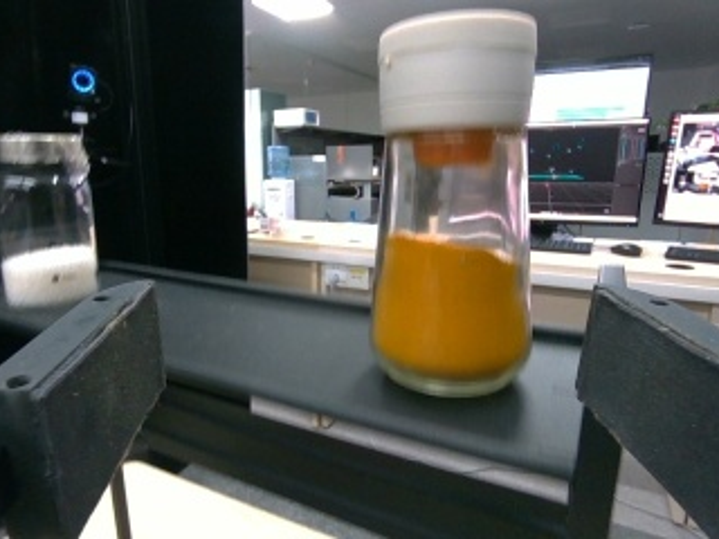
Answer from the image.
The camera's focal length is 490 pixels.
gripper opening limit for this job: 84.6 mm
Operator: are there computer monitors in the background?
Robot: yes, on the desk at the back
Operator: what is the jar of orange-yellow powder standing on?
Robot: a black shelf
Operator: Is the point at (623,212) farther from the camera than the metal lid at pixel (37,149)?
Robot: Yes
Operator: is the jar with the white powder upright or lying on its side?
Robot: it's standing upright.
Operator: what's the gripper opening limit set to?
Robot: the gripper opening limit is 84.6 mm.
